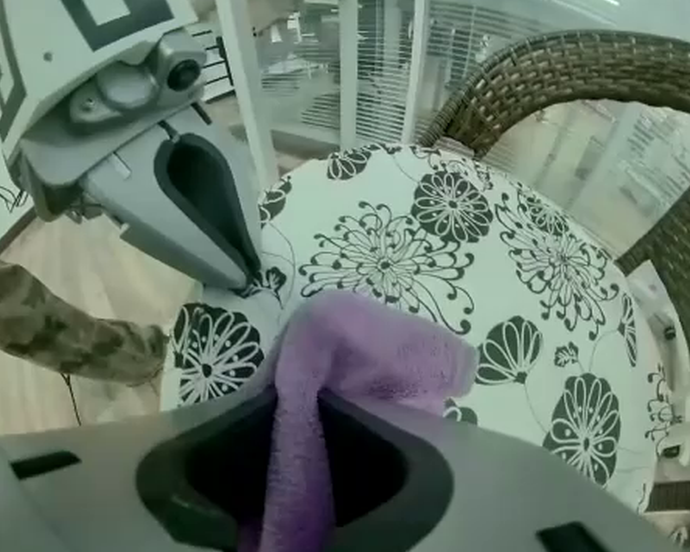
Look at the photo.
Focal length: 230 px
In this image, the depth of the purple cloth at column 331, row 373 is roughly 113 millimetres.
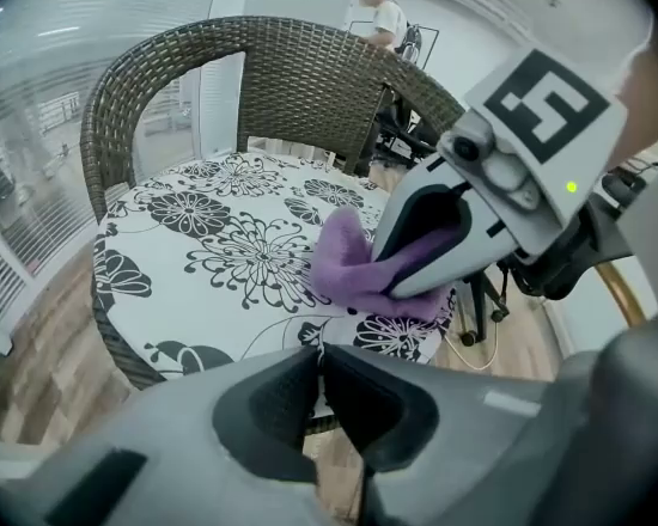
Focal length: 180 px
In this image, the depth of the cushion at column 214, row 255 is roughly 132 millimetres.
